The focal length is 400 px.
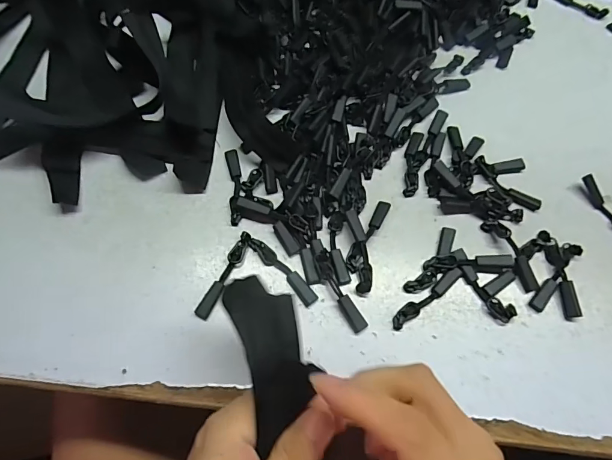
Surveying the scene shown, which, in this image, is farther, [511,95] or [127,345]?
[511,95]

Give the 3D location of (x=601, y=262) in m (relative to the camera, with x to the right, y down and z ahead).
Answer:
(0.203, 0.022, 0.276)

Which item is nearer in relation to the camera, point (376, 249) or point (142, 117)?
point (376, 249)

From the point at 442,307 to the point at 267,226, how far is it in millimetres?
128

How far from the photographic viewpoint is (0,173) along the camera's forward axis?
0.946ft

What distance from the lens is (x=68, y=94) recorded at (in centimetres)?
31.7

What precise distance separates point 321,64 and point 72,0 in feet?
0.686

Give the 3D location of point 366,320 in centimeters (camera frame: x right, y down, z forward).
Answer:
(3.8, 5.7, 25.5)

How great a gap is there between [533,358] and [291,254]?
0.165 m

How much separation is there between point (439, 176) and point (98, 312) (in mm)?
250

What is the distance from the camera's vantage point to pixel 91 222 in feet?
0.915

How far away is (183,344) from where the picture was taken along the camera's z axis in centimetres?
24.8

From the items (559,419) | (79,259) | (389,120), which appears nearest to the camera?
(559,419)

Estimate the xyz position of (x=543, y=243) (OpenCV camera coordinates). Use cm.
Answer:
(16.4, 0.9, 27.8)

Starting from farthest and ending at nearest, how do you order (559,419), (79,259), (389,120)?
(389,120) → (79,259) → (559,419)

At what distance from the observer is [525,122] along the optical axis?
1.064 feet

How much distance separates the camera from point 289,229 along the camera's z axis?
275 millimetres

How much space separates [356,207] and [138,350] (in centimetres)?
16.8

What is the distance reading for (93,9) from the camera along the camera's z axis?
33.3 centimetres

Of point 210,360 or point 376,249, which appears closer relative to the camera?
point 210,360

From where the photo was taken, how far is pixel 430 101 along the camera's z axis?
326 millimetres

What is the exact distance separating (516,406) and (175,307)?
21.6 centimetres

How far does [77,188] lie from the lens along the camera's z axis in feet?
0.935
